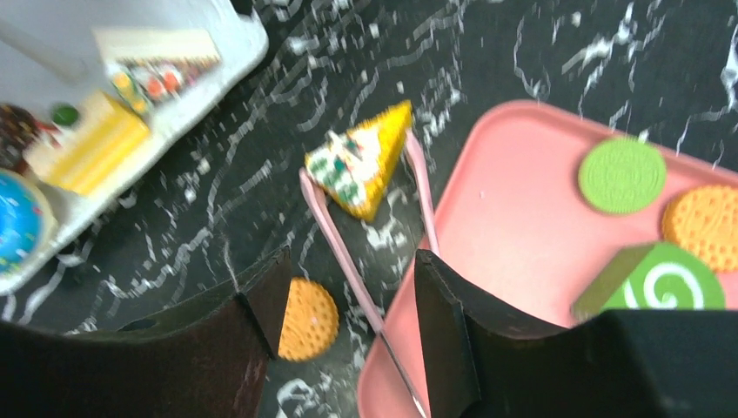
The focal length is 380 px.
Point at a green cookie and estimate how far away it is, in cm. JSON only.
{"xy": [621, 174], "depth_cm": 21.3}
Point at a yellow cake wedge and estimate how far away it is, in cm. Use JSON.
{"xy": [361, 170], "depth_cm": 21.0}
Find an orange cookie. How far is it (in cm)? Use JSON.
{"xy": [705, 226], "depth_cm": 20.5}
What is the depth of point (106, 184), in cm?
25.4
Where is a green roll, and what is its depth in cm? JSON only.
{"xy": [666, 279], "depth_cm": 18.2}
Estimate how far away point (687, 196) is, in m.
0.209
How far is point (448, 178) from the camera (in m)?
0.241
